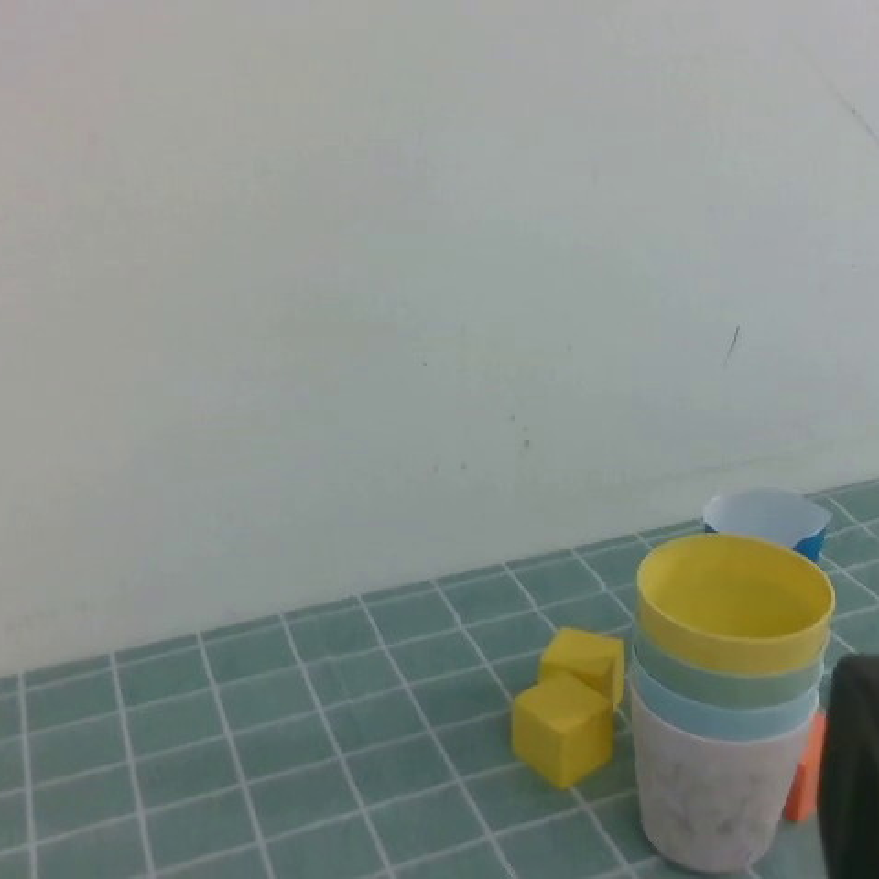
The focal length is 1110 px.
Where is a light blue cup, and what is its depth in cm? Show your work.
Location: (781, 517)
Edge pixels: (710, 501), (825, 532)
Span in the image = √((825 − 710)² + (532 − 501)²) = 119 px
Real span ≈ 5.5 cm
Distance = focal length × real span / span in the image = 1110 × 5.5 / 119 = 51.3 cm
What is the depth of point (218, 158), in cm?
56.9
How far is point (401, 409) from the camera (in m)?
0.664
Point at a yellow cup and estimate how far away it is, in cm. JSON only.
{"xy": [731, 603], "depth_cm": 48.5}
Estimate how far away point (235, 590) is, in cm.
67.1
